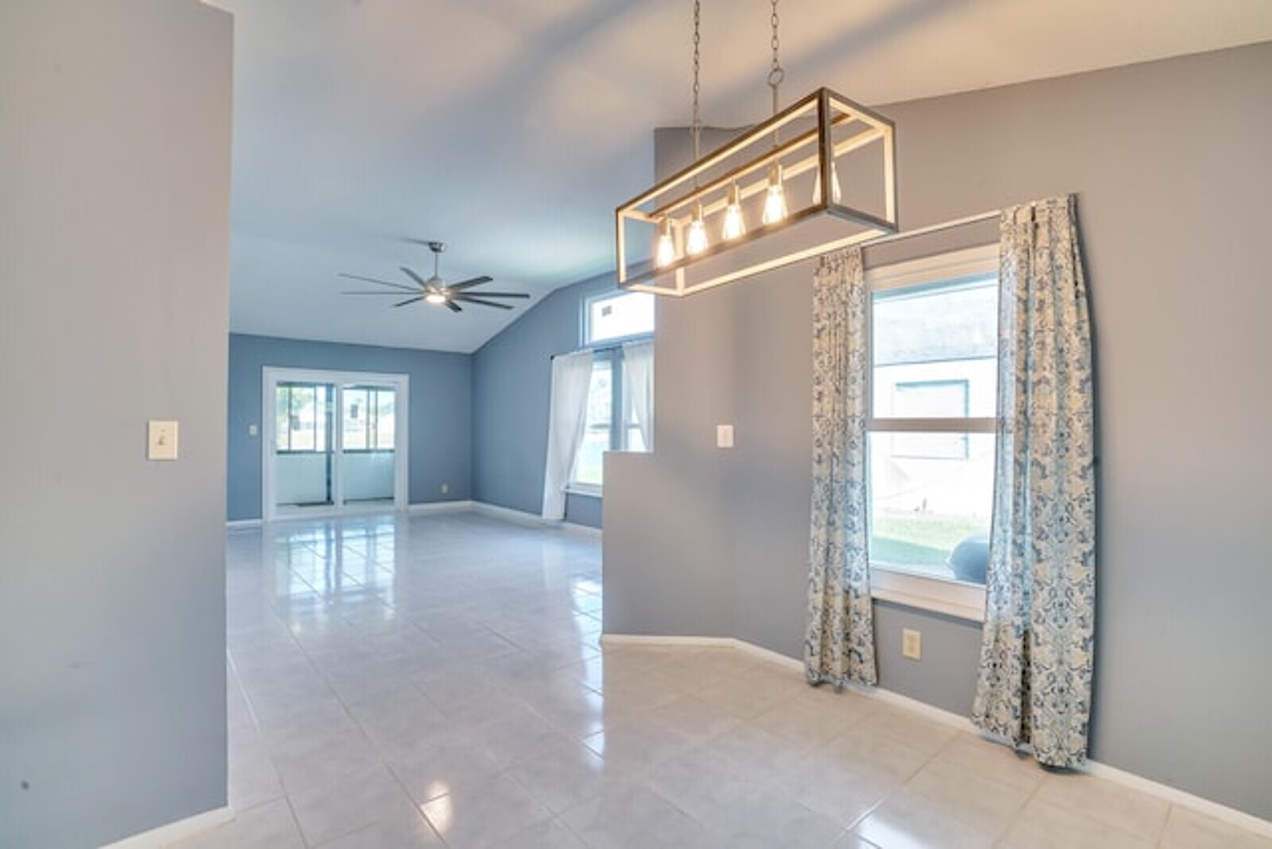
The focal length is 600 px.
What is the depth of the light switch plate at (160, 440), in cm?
187.3
